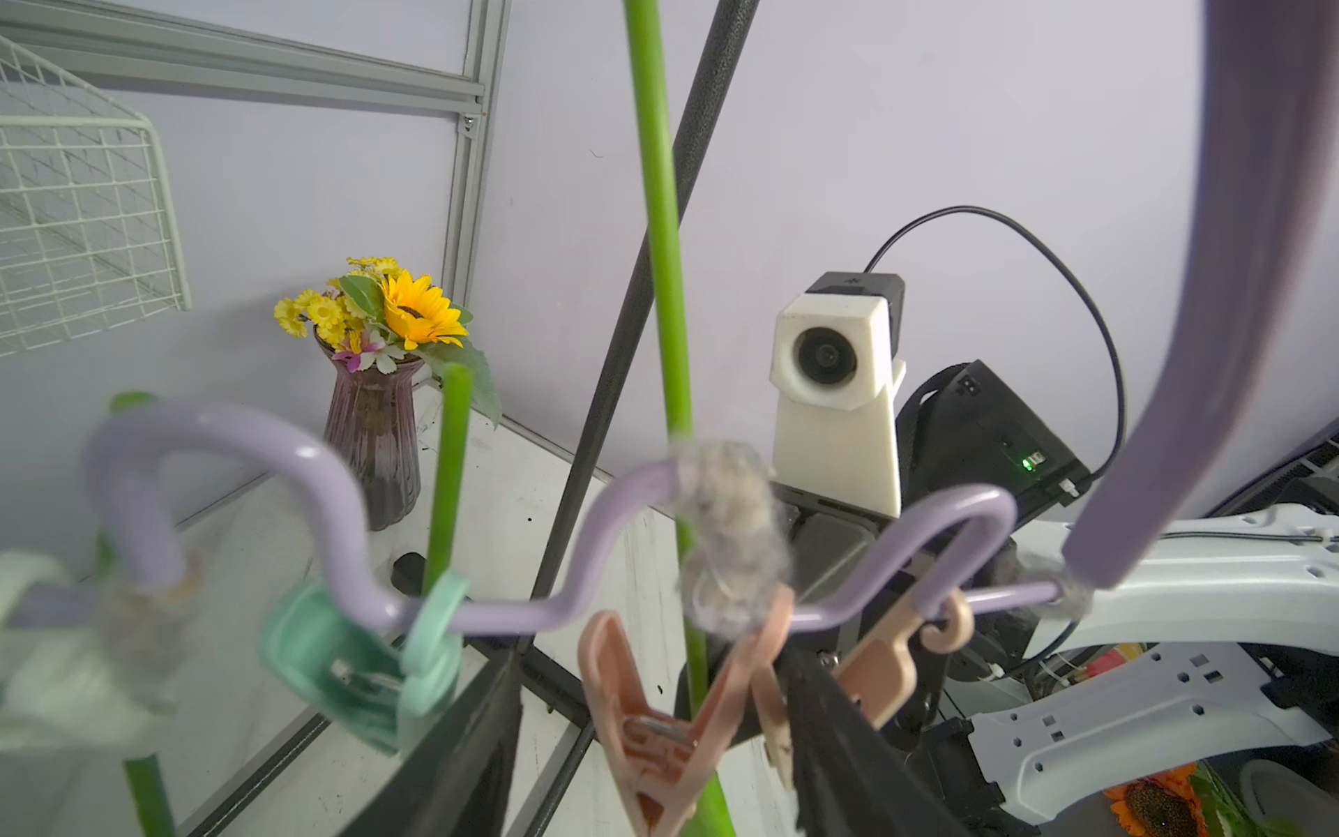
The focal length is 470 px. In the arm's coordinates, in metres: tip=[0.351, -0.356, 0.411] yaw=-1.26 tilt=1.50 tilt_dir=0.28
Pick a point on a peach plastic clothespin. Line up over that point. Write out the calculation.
Peach plastic clothespin: pixel (653, 725)
Going straight down, the gripper lands at: (645, 704)
Offset right in the picture ≈ 0.004 m
Offset up in the picture ≈ -0.002 m
Picture right, in the arm's axes = (cos(yaw), sin(yaw)) = (cos(-1.26), sin(-1.26)) = (0.306, -0.952)
Picture up, in the arm's axes = (-sin(yaw), cos(yaw)) = (0.952, 0.306)
Move = offset right × picture right + offset up × picture up = 0.004 × (0.306, -0.952) + (-0.002) × (0.952, 0.306) = (-0.001, -0.004) m
New position = tip + move = (0.351, -0.356) + (-0.001, -0.004) = (0.350, -0.360) m
Length of the move = √((-0.001)² + (-0.004)²) = 0.004 m
Already lined up (within 0.02 m)? 0.004 < 0.02, so yes
